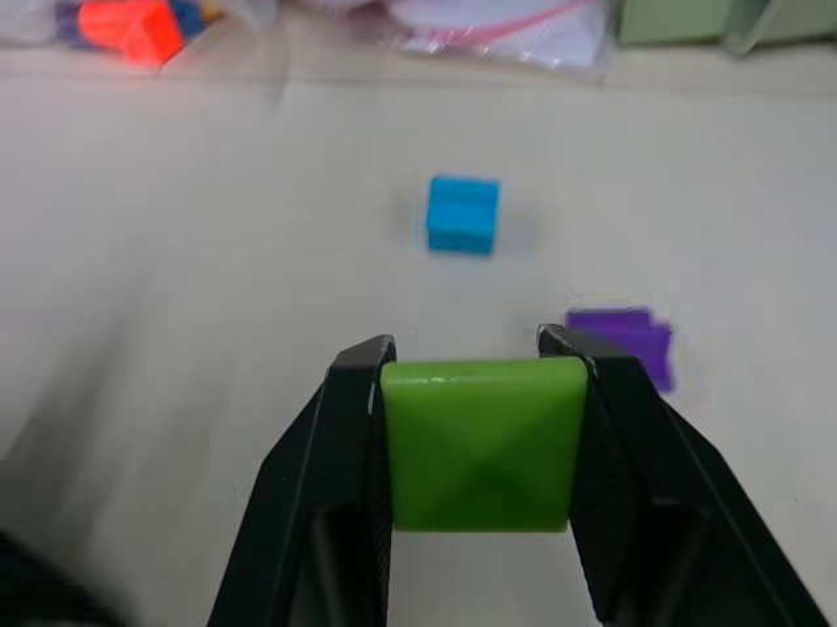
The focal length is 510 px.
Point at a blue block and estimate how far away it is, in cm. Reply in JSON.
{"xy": [463, 203], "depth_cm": 23.2}
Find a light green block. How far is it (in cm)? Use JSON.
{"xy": [480, 431], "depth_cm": 7.3}
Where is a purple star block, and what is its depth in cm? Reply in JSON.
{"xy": [629, 329], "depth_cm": 18.0}
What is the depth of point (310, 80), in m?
0.34
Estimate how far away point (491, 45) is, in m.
0.33
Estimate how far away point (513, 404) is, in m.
0.07
